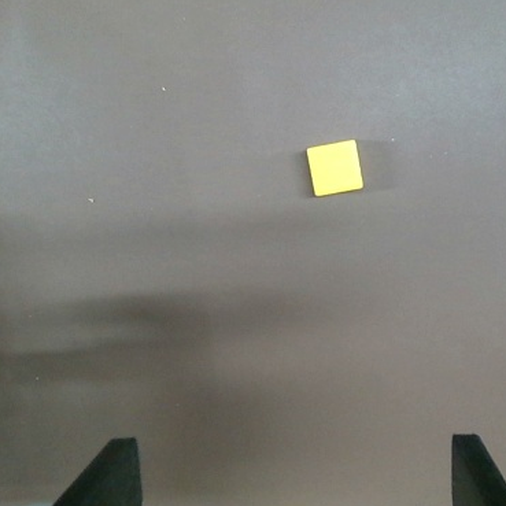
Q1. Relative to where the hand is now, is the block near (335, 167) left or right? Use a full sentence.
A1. With the gripper as reference, the block near (335, 167) sits to the right.

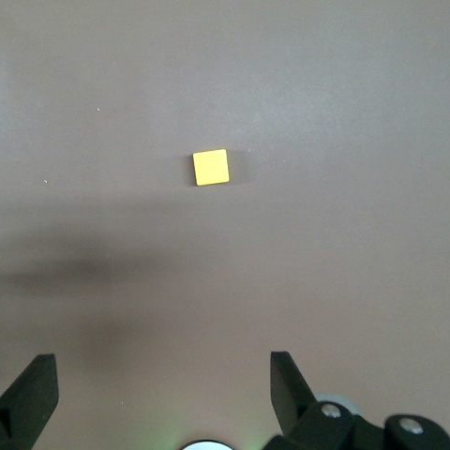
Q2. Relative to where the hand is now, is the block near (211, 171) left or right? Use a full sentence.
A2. With the gripper as reference, the block near (211, 171) sits to the right.

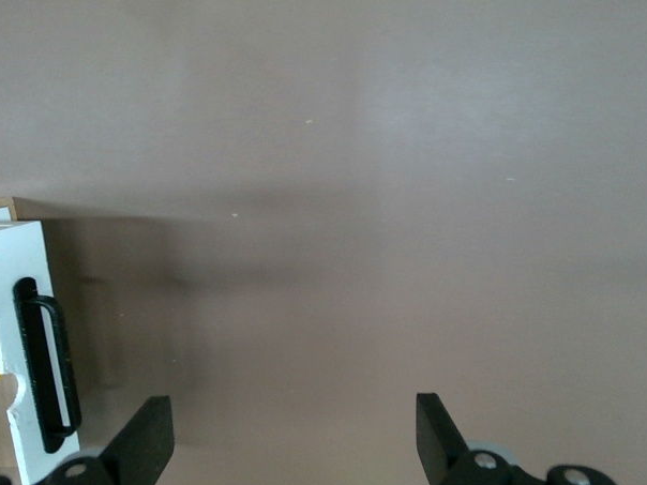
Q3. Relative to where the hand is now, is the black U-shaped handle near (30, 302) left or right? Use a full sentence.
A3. With the gripper as reference, the black U-shaped handle near (30, 302) sits to the left.

